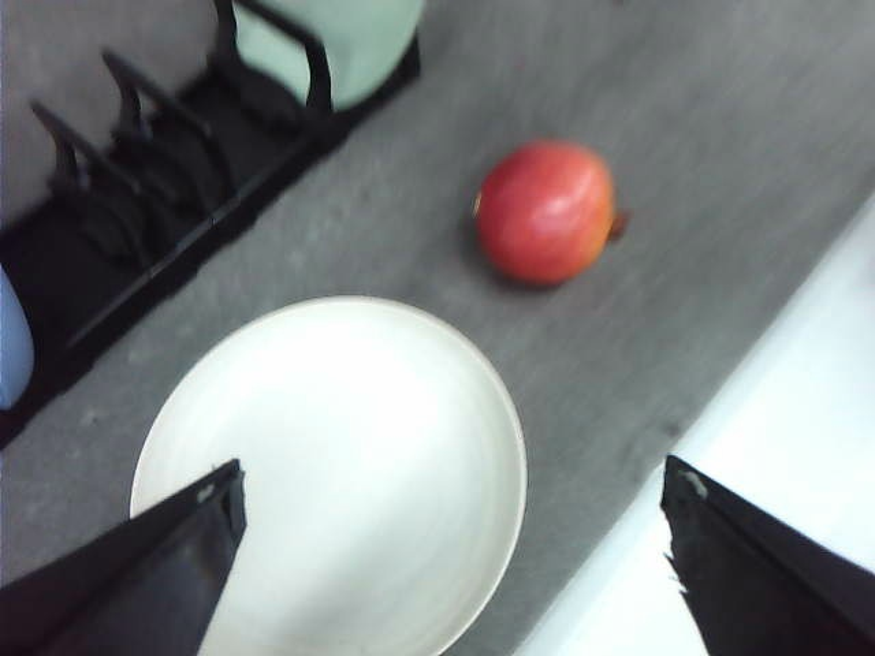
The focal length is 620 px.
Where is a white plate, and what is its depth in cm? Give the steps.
Location: (369, 424)
Edges: (136, 476), (525, 476)
Size in pixels = 525 - 136 = 389 px
Real size ≈ 20.4 cm
Depth = focal length * real size / size in pixels = 620 * 20.4 / 389 = 32.5 cm
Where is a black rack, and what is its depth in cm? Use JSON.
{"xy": [193, 163], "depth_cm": 43.1}
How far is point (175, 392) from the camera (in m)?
0.347
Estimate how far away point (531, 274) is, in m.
0.365
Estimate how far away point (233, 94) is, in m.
0.462
